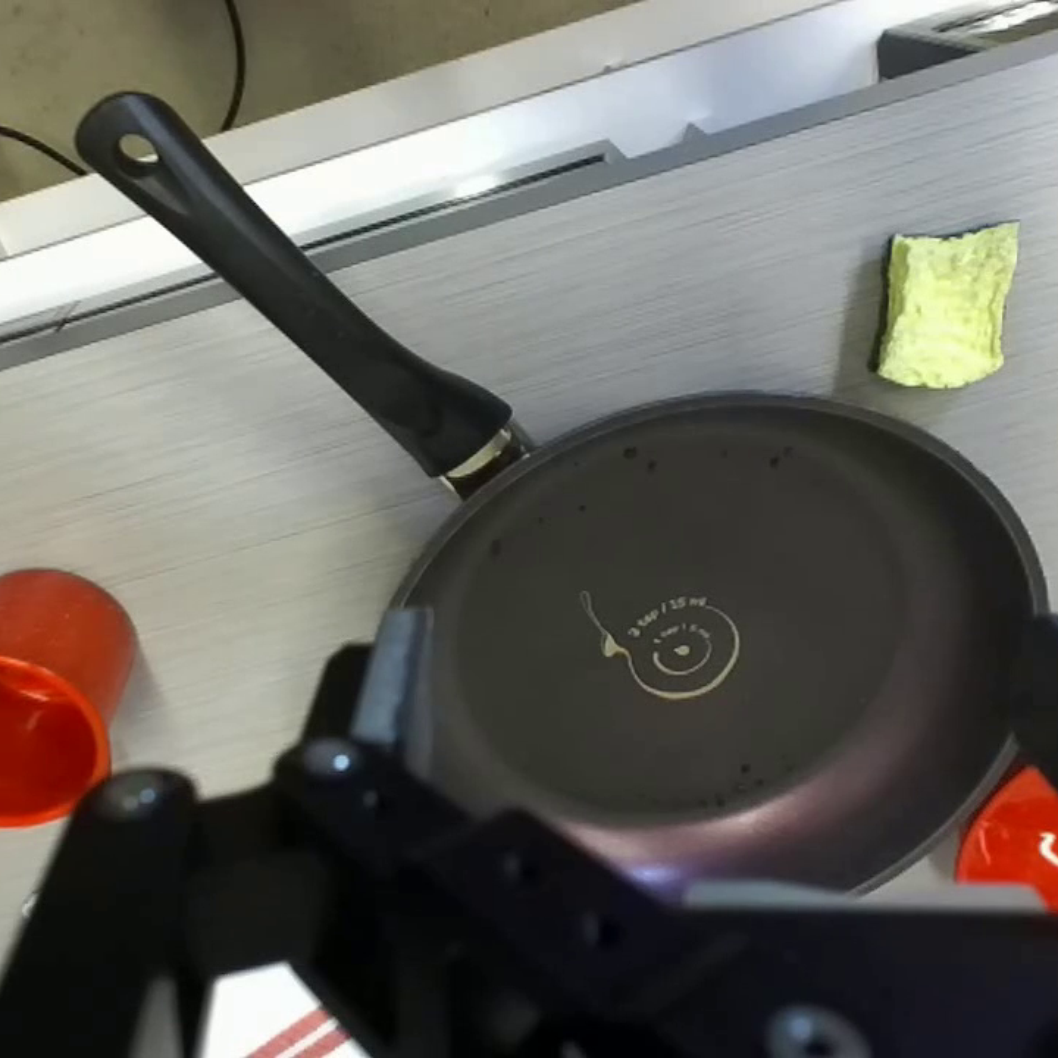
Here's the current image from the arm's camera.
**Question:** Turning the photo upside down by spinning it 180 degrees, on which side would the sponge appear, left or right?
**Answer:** left

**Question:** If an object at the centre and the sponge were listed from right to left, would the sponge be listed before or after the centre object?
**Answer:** before

